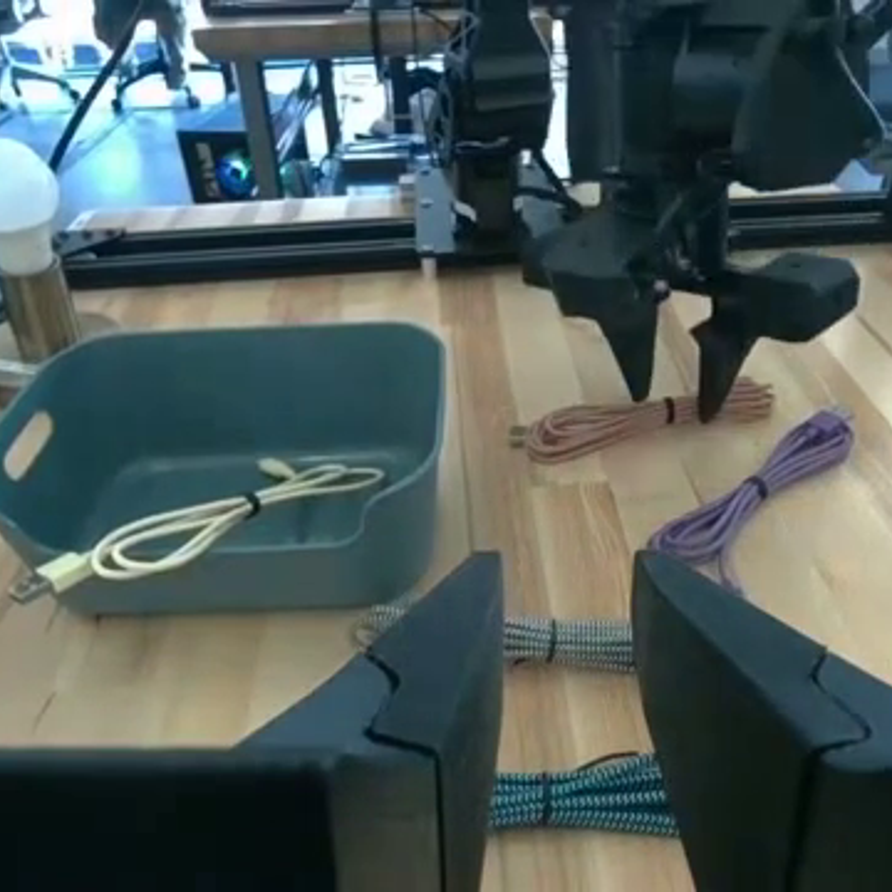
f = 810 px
Question: How far ahead of your fingertips is the grey bin at (172, 405), counting only the way the gripper faces (mm)? Leave out the unit.
Answer: 333

Question: Which direction and how far sideways to align the fingertips with the grey bin at (172, 405) (mm)? Leave out the unit. Use signs: + is right.
Answer: -194

